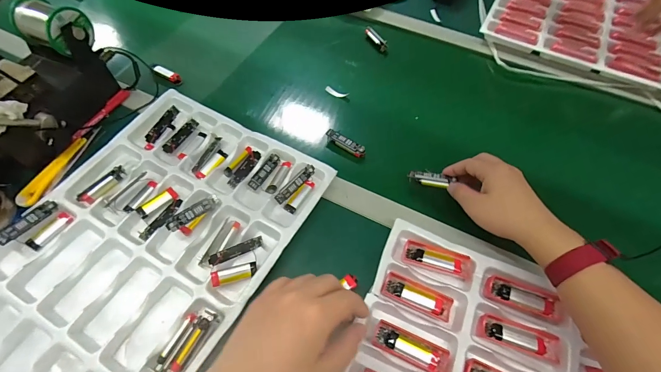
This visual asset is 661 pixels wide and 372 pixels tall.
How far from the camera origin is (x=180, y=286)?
38.8 cm

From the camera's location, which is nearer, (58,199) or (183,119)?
(58,199)

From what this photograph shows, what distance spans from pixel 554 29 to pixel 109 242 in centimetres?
89.6

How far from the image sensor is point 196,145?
0.502 meters

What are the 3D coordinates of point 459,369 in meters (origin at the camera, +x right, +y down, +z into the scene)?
(0.137, 0.194, 0.339)

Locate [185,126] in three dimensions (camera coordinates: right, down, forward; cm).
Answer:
(-23.0, -9.4, 50.8)

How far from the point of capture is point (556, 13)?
28.28 inches

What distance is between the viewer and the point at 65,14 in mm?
458

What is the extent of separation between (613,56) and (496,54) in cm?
22.2

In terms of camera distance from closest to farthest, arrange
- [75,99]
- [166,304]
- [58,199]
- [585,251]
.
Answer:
[585,251] < [166,304] < [58,199] < [75,99]

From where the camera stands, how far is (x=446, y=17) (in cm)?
71.8

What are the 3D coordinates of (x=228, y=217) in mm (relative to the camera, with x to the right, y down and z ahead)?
(-138, 42, 434)

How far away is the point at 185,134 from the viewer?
503 millimetres

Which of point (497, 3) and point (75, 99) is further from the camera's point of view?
point (497, 3)

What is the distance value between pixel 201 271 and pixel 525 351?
15.31 inches

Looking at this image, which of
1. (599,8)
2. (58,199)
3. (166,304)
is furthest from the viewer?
(599,8)

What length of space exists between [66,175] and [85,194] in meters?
0.064

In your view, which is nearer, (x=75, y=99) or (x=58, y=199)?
(x=58, y=199)

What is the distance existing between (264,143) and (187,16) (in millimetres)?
517

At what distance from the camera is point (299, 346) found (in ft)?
0.779

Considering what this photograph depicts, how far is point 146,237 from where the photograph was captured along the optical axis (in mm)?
422

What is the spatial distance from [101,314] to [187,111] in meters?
0.315

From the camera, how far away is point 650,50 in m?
0.637
